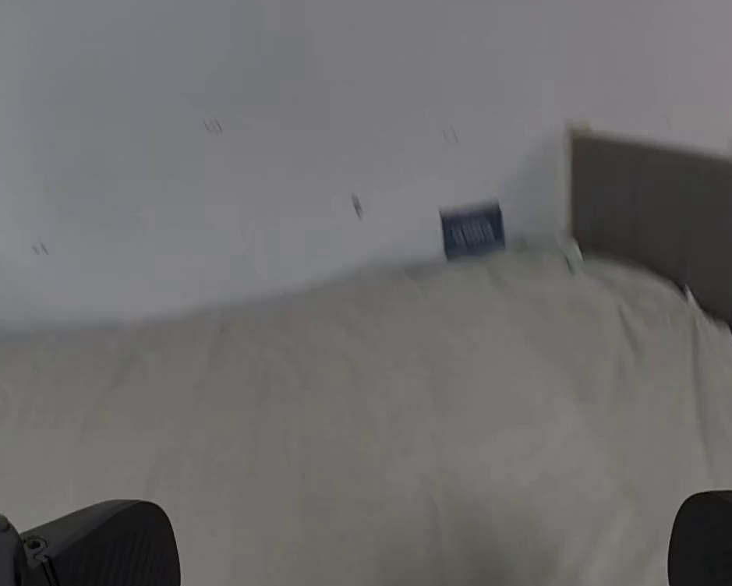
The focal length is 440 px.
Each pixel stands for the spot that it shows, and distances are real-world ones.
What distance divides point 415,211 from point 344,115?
0.320 meters

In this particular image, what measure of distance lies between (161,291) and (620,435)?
1.181 meters

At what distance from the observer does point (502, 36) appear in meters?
1.020

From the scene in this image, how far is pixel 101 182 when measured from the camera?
3.554 ft

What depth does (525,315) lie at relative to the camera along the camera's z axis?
771mm

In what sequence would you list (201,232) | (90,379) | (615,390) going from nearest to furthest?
(615,390) < (90,379) < (201,232)

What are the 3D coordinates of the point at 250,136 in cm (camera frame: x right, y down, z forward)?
(-30.5, -39.7, 108.1)

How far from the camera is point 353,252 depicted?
1.218 metres

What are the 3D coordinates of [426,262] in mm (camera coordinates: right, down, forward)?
(168, -87, 1236)

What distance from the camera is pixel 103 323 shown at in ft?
4.023

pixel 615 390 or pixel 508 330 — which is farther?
pixel 508 330

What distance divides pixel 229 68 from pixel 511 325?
2.994 ft

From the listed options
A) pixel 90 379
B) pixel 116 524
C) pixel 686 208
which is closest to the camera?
pixel 116 524

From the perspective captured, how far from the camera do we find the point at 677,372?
523 millimetres

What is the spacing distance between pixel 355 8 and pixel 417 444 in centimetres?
101.3

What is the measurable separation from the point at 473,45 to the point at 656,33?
2.072 ft

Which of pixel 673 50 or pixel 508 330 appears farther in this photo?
pixel 673 50

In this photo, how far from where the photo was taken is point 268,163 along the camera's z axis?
3.644 ft

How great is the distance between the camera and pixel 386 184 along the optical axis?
115.7 centimetres

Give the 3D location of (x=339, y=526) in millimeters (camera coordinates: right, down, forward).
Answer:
(-36, 262, 458)

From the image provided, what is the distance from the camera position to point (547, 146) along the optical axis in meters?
1.145

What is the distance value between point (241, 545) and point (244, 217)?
876mm

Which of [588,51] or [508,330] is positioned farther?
[588,51]
